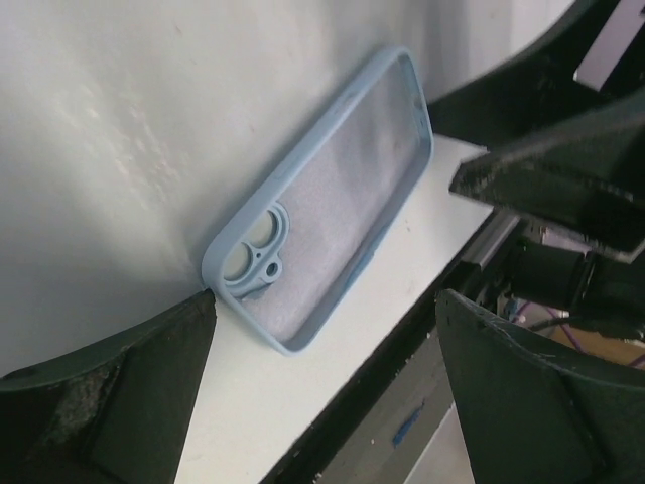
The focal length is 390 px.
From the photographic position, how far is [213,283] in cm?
14.9

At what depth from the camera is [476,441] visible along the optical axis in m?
0.108

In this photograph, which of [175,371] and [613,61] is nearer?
[175,371]

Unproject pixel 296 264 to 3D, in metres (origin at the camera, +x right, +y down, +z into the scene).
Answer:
(-0.013, 0.012, 0.185)

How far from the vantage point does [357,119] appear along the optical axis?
0.194 metres

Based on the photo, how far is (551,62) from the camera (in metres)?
0.212

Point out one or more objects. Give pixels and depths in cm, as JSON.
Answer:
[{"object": "case", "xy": [323, 192], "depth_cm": 18.8}]

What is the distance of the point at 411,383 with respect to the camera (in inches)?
12.10

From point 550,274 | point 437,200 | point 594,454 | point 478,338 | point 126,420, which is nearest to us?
point 594,454

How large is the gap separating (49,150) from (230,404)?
0.401ft

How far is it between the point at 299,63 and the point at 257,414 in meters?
0.159

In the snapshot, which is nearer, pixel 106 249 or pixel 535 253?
pixel 106 249

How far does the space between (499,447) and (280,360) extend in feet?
0.384

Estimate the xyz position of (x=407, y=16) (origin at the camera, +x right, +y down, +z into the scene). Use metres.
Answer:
(0.043, -0.115, 0.206)

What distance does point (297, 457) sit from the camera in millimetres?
233

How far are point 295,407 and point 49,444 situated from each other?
0.158m

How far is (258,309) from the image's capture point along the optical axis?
17.3 cm

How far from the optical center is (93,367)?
0.254 ft
